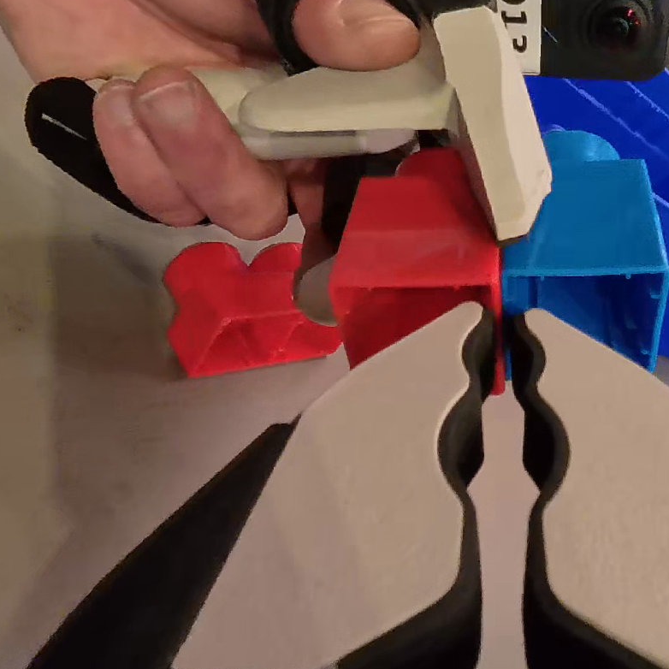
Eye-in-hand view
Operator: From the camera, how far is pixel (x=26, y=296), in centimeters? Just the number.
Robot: 24.1
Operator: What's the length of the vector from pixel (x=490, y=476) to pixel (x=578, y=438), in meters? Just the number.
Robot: 0.223
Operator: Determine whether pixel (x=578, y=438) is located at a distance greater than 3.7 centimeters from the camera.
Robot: yes
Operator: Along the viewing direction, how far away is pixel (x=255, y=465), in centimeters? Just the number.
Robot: 9.3
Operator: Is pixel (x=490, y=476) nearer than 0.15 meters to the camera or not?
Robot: no
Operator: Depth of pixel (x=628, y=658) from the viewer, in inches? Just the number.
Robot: 2.4
